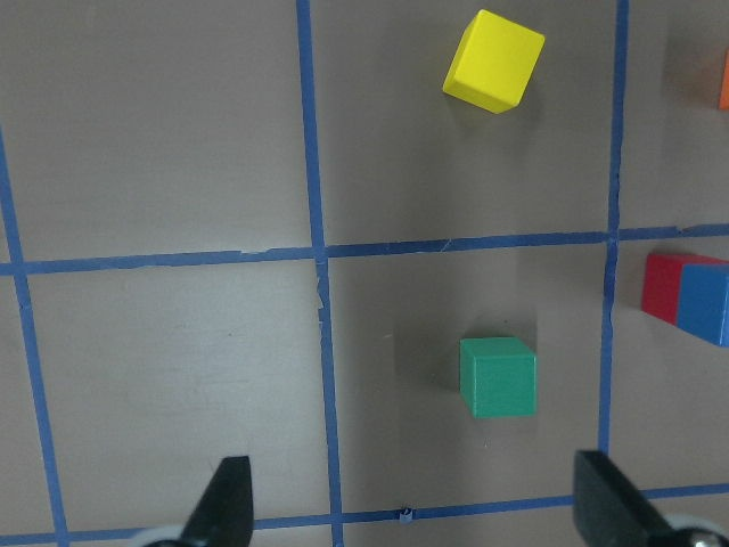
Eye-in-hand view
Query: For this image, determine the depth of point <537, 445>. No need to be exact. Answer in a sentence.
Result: Seen from the camera, point <537, 445> lies at a depth of 465 millimeters.
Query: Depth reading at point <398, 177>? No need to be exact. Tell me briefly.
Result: Along the camera's viewing axis, point <398, 177> is 418 millimeters out.
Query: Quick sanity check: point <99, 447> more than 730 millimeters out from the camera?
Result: no
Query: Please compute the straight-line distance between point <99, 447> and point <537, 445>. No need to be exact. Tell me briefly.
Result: The 3D distance between point <99, 447> and point <537, 445> comes to 376 millimeters.
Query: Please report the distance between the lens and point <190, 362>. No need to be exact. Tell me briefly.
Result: Measured from the camera, point <190, 362> is 437 millimeters away.
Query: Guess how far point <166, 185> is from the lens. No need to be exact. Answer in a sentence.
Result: From where the picture was taken, point <166, 185> is about 411 millimeters away.
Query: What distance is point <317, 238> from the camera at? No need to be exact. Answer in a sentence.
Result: The estimated depth of point <317, 238> from the camera is 424 millimeters.
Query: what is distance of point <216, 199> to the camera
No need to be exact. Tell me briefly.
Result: The camera is separated from point <216, 199> by 415 millimeters.
